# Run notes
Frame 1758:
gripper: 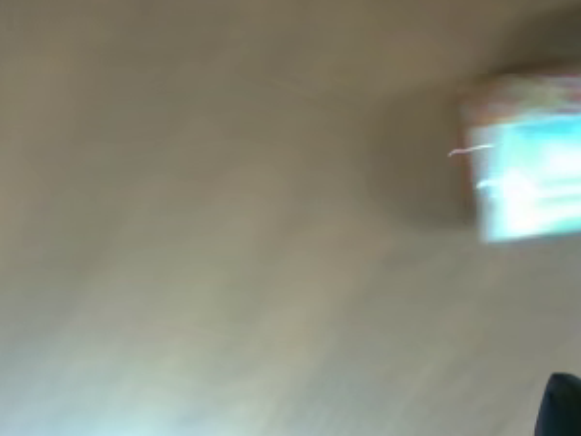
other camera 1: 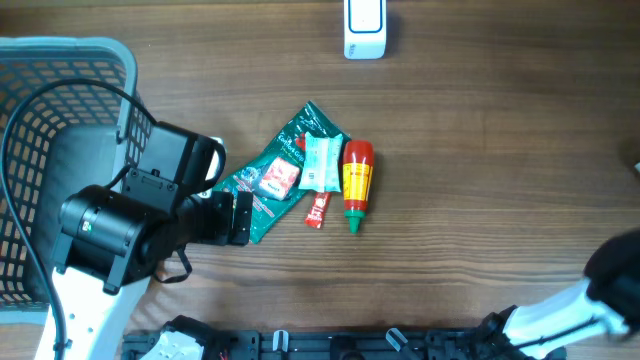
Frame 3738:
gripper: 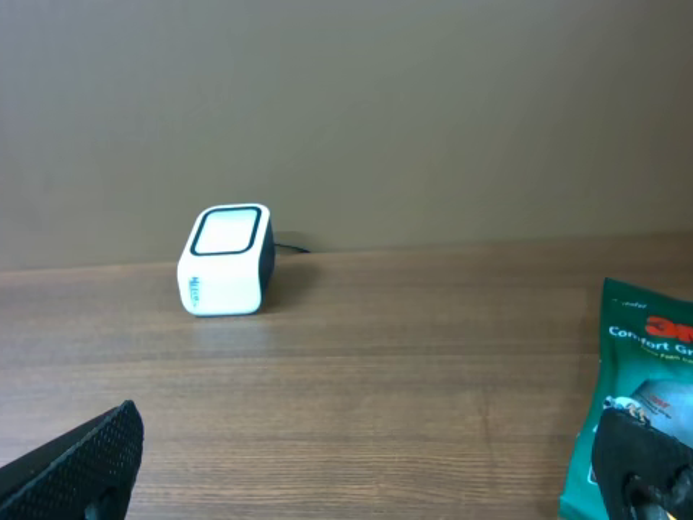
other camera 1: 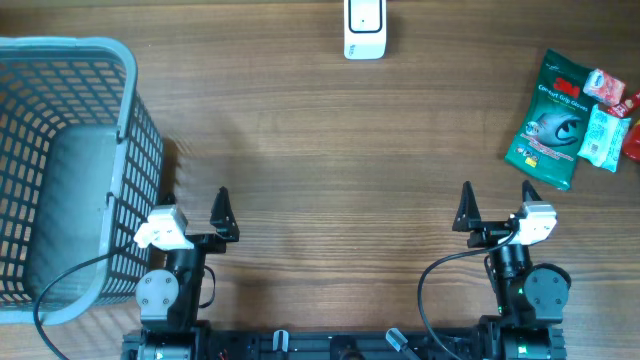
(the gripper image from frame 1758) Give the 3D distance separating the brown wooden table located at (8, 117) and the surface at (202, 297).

16.5 centimetres

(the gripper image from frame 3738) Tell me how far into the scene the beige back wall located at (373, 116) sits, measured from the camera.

56.3 centimetres

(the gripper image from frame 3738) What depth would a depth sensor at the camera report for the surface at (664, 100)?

52.5 centimetres

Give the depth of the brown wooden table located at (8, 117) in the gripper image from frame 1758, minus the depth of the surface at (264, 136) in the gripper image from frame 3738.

-21.5 centimetres

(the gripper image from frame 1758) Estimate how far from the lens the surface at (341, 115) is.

32.5 centimetres

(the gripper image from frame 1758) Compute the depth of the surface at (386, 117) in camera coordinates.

32.0 centimetres

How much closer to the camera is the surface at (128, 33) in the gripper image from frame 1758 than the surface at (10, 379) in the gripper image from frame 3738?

10.1 centimetres

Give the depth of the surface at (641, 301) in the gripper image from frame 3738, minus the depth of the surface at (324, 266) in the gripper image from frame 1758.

10.3 centimetres

